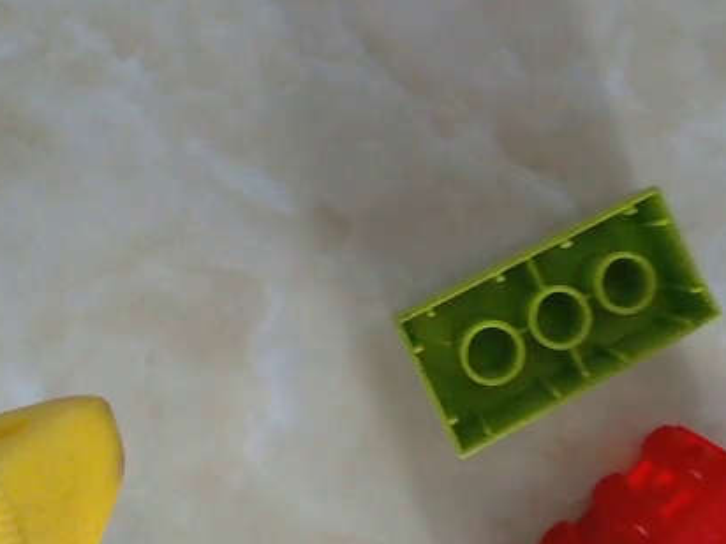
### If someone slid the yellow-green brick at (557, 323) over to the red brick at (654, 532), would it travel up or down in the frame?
Down

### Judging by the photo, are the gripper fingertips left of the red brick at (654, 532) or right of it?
Left

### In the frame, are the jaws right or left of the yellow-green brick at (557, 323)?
Left

